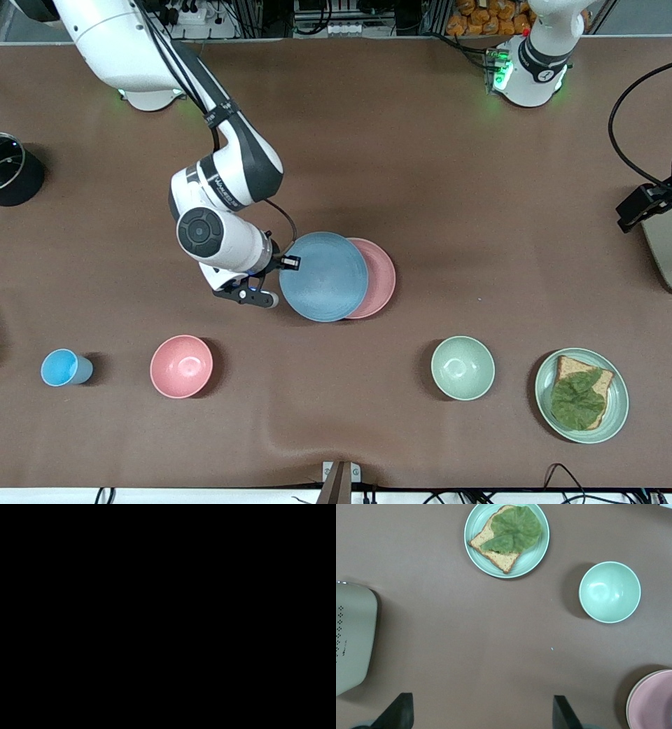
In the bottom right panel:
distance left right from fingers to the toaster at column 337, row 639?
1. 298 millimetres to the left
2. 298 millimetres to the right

1

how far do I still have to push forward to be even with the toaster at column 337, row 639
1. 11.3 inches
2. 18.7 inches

1

